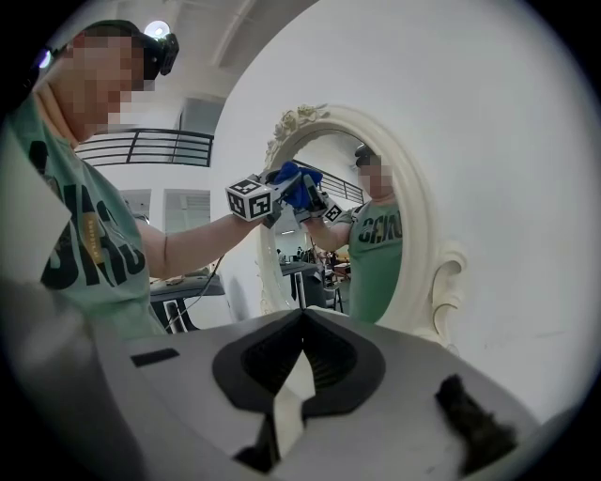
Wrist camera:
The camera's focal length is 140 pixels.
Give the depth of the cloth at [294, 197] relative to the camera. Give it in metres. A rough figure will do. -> approximately 0.39 m
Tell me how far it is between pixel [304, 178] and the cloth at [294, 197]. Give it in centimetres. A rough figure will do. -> approximately 6 cm
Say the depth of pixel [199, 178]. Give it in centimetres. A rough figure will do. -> approximately 201 cm
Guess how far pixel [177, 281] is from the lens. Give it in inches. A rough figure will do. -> approximately 27 in
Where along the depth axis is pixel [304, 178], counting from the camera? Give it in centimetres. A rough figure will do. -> approximately 37 cm
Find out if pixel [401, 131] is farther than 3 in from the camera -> yes
